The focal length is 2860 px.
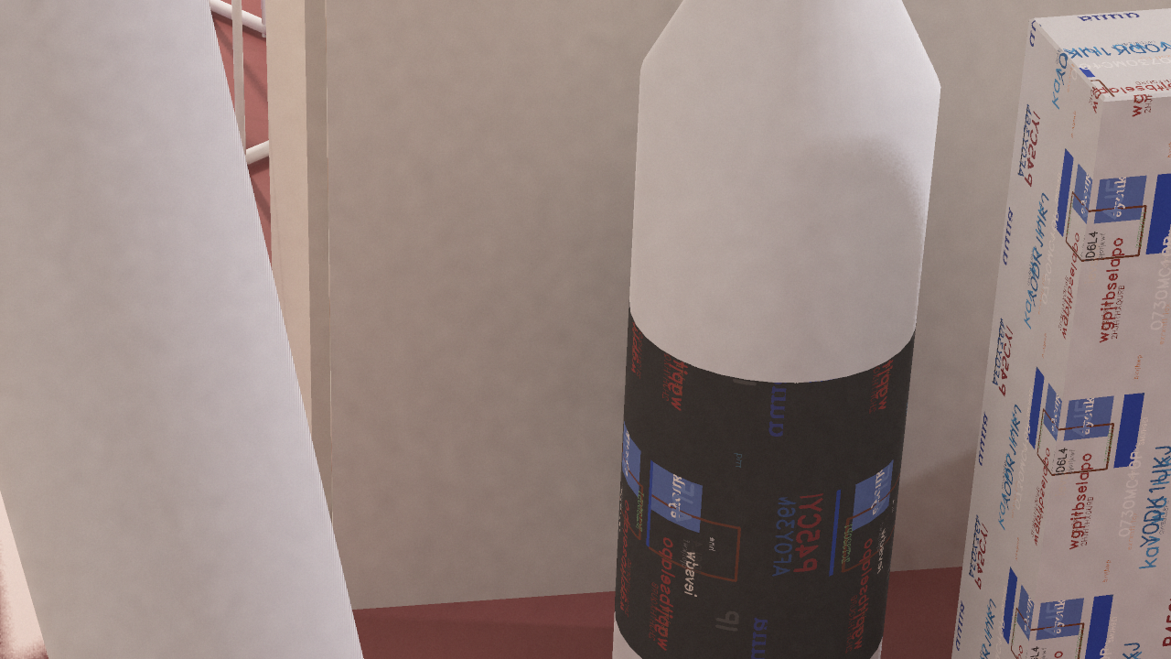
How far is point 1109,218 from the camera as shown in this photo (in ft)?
2.45

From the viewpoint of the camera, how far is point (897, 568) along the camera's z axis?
1.03 metres

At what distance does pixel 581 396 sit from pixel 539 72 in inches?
4.83

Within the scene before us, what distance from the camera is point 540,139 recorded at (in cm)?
91.6

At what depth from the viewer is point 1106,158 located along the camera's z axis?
739mm

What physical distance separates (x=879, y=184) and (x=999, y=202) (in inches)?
6.03

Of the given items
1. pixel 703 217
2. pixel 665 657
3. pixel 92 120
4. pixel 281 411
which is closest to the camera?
pixel 92 120

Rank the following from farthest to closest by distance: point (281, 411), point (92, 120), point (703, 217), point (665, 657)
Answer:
point (665, 657), point (703, 217), point (281, 411), point (92, 120)

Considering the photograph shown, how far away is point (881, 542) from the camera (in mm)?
892

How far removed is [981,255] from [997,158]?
3.7 centimetres

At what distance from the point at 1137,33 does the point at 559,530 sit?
1.034 feet

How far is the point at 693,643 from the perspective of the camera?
89.3cm

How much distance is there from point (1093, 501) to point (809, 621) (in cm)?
12.3

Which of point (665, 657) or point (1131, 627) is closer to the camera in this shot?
point (1131, 627)

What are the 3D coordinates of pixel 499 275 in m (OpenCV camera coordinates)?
(-0.028, -0.018, 0.939)

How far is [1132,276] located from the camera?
2.491 ft

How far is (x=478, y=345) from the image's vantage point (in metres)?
0.95

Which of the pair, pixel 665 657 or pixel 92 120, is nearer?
pixel 92 120

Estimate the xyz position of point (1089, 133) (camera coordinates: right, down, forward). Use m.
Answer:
(0.130, -0.051, 0.740)

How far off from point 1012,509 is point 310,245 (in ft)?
0.82

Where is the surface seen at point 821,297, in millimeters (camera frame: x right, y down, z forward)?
(68, -9, 826)

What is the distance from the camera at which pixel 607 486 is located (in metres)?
0.99

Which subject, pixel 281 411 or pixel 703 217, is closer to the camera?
pixel 281 411
